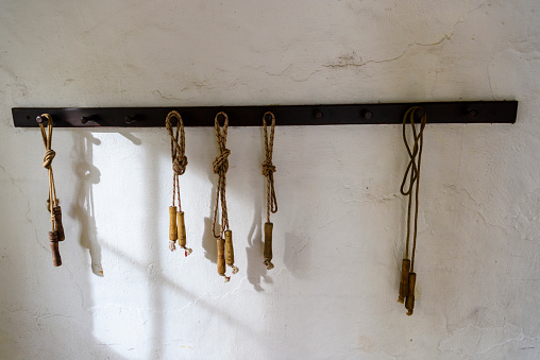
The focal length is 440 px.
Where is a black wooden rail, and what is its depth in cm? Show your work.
Pixel: (280, 114)
Edges: (16, 118), (513, 109)
Size in the image = sqrt((513 - 16)^2 + (118 - 109)^2) = 497 px
Actual size ≈ 136.6 cm
Distance from the camera = focal length * actual size / size in the image = 440 * 136.6 / 497 = 120.9 cm
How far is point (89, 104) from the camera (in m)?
1.239
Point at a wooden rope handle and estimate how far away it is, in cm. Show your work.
Pixel: (268, 245)
Edges: (268, 222), (268, 269)
Size in the image = 269 - 222 = 47 px
Actual size ≈ 13.0 cm
Distance from the camera = focal length * actual size / size in the image = 440 * 13.0 / 47 = 121.7 cm
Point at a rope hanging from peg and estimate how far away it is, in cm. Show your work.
Pixel: (408, 191)
Edges: (408, 314), (417, 106)
Size in the image = sqrt((417 - 408)^2 + (314 - 106)^2) = 208 px
Actual size ≈ 58.7 cm
Distance from the camera = focal length * actual size / size in the image = 440 * 58.7 / 208 = 124.2 cm
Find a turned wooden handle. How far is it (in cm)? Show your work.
Pixel: (404, 280)
Edges: (402, 303), (406, 259)
Size in the image = sqrt((406 - 402)^2 + (303 - 259)^2) = 44 px
Actual size ≈ 12.5 cm
Distance from the camera = focal length * actual size / size in the image = 440 * 12.5 / 44 = 125.0 cm
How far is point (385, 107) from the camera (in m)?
1.184
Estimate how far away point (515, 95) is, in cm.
119.3
